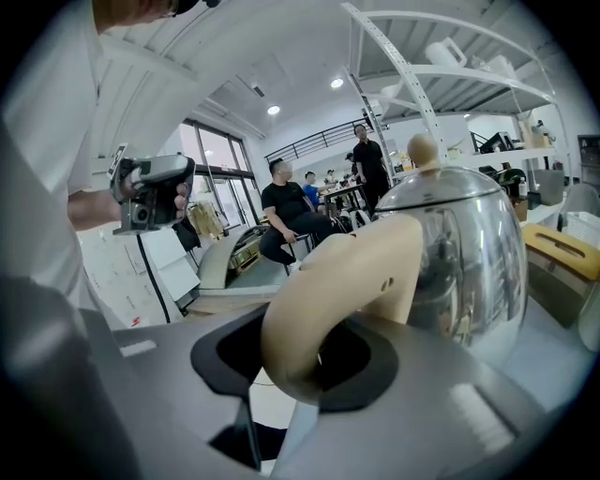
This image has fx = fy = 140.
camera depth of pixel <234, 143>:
5.2 meters
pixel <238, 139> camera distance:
5.4 meters
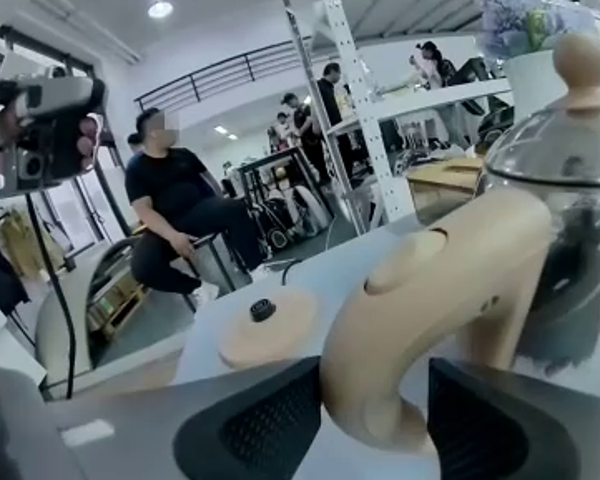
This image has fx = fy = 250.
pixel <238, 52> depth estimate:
5.8 meters
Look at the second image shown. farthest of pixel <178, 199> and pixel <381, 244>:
pixel <178, 199>
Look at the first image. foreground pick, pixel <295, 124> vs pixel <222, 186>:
pixel <222, 186>
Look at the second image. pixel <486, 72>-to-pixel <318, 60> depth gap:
5.0 meters
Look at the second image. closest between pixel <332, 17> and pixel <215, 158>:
pixel <332, 17>
